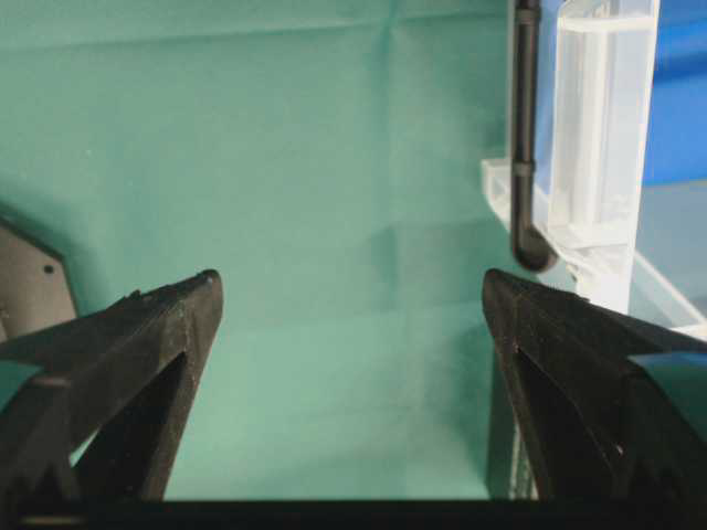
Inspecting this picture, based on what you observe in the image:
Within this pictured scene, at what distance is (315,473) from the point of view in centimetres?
47.5

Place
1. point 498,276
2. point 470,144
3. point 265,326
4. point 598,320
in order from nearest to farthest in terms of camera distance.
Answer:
1. point 598,320
2. point 498,276
3. point 470,144
4. point 265,326

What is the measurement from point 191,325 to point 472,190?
277 mm

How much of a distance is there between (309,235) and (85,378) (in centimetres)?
30.2

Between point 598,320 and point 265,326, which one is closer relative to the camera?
point 598,320

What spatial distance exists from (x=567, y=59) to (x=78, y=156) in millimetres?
255

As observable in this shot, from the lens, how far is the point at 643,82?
0.702ft

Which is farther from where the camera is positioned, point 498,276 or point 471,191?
point 471,191

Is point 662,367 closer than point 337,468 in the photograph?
Yes

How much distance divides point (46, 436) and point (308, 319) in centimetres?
33.4

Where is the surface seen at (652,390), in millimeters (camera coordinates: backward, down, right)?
(-93, 17, 41)

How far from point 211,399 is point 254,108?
0.186 m

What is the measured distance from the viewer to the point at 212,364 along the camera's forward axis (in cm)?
43.0

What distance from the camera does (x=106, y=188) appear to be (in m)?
0.376

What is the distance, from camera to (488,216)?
1.323ft

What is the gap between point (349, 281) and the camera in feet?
1.355

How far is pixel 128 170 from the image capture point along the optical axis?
0.372 meters

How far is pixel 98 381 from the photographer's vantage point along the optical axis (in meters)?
0.101

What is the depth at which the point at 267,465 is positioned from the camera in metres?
0.468

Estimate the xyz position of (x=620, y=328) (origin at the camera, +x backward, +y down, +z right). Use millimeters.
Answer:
(-118, 12, 47)

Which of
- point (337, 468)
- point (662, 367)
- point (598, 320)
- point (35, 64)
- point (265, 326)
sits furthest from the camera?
point (337, 468)

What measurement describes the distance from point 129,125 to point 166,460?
0.265m

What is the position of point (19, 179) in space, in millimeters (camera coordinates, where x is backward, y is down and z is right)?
(-370, -42, -170)
